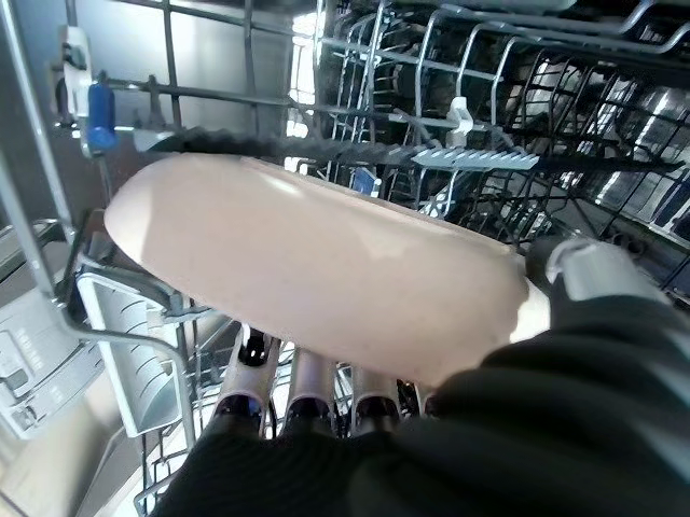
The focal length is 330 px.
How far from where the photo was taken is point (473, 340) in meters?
0.085

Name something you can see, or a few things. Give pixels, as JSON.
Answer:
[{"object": "plate", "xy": [323, 275]}]

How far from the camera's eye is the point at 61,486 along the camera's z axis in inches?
11.50

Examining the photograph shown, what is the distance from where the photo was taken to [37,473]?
0.263m
